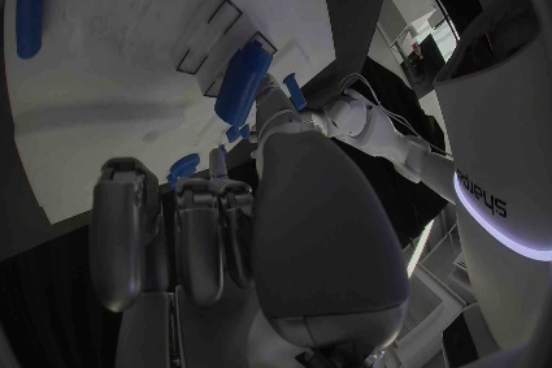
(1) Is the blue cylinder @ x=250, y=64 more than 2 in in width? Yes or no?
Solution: no
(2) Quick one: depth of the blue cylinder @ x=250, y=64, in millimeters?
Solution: The blue cylinder @ x=250, y=64 sits about 127 mm away.
